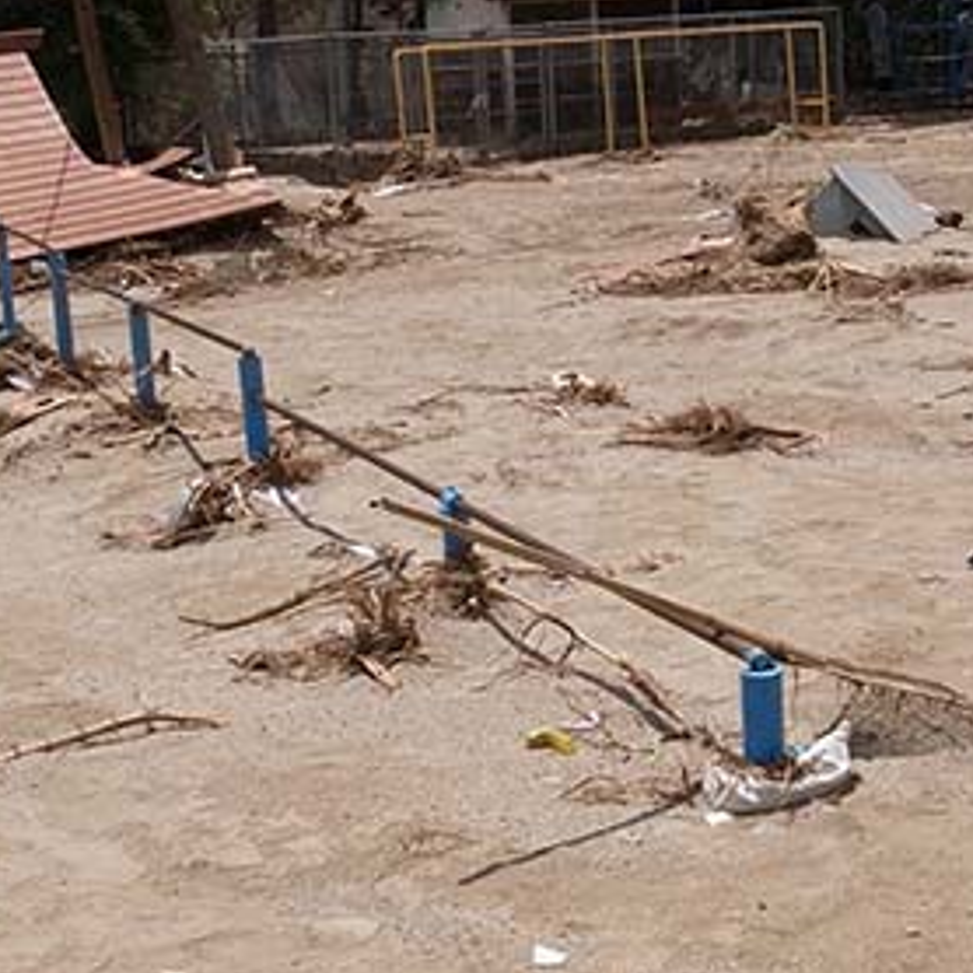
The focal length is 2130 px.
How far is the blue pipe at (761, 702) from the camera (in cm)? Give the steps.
Endpoints: (760, 651), (766, 769)
Real size ≈ 31.5 cm
Size in pixels = √((766 − 760)² + (769 − 651)²) = 118 px
Depth = focal length × real size ÷ size in pixels = 2130 × 31.5 ÷ 118 = 568.6 cm
